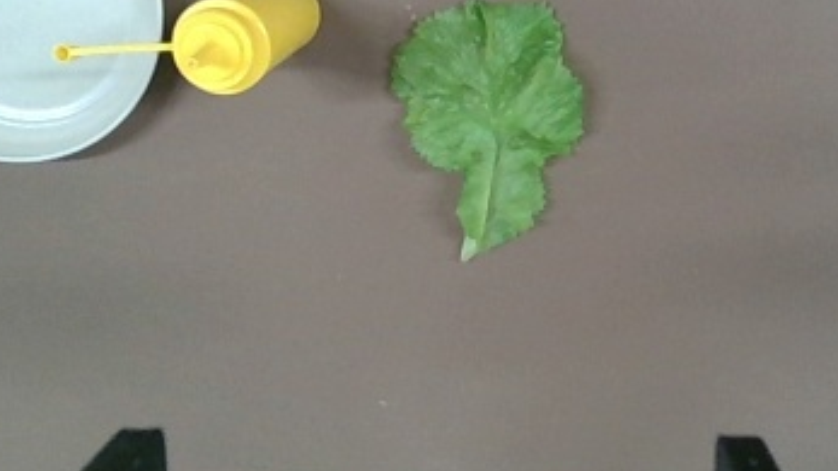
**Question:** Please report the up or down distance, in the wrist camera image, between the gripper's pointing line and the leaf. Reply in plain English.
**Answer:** I'd say 1.2 inches up.

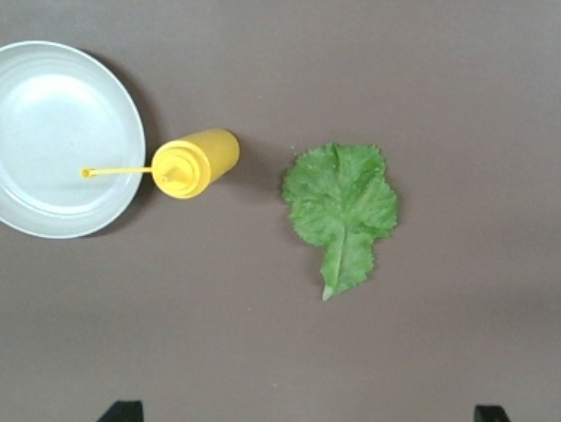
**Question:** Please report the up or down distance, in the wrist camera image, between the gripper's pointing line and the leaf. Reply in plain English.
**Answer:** I'd say 0.9 inches up.

